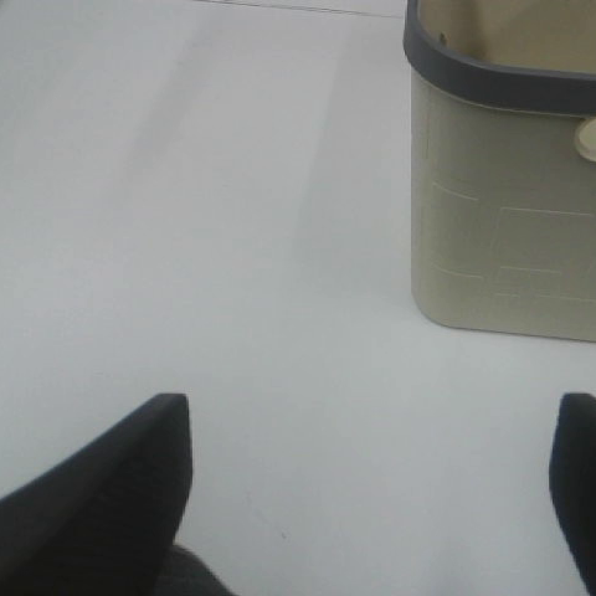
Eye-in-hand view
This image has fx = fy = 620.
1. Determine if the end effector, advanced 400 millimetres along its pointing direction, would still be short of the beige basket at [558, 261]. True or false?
False
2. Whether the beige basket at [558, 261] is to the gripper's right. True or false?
True
